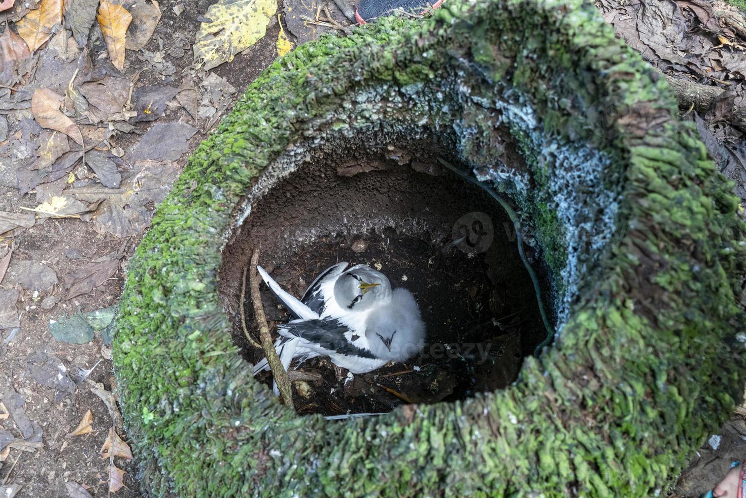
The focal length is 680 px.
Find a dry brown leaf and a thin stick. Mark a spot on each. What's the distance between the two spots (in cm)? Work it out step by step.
Dry brown leaf: at (62, 208), depth ≈ 149.8 cm
Thin stick: at (267, 338), depth ≈ 110.4 cm
Gap across the image ≈ 56.6 cm
Depth gap = 149.8 − 110.4 = 39.4 cm
Straight-line distance = √(gap across the image² + depth gap²) = √(56.6² + 39.4²) = 69.0 cm
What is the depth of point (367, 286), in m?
1.274
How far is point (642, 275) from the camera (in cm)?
80.9
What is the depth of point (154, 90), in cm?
159.5
